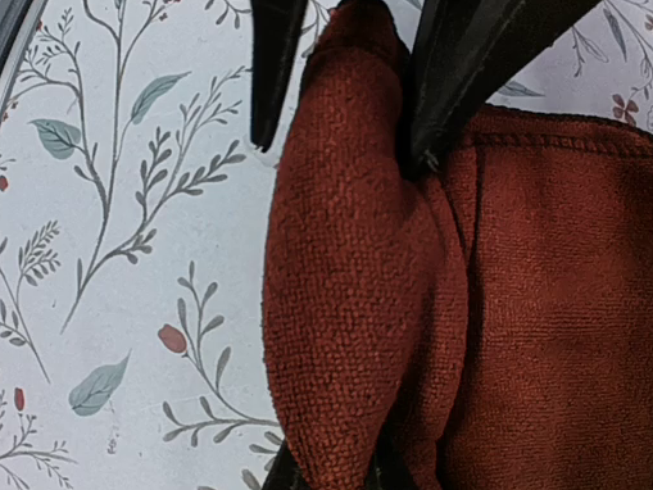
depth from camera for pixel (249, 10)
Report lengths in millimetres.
158 mm
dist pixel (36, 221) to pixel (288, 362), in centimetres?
12.6 cm
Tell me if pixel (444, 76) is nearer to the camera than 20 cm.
Yes
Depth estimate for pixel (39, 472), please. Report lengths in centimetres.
12.1 cm
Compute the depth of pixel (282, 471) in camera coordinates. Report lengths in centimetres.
7.2 cm
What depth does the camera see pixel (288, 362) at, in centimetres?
7.7 cm
